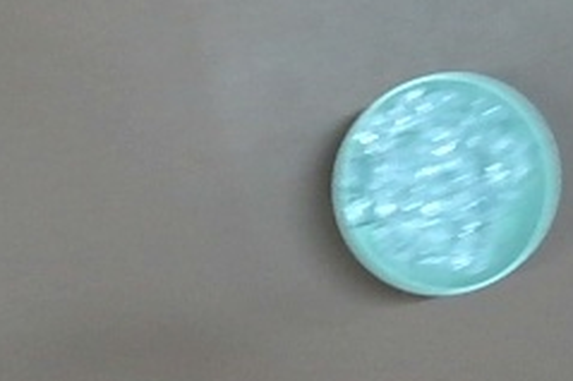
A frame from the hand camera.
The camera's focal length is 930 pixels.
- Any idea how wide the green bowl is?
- 13.9cm
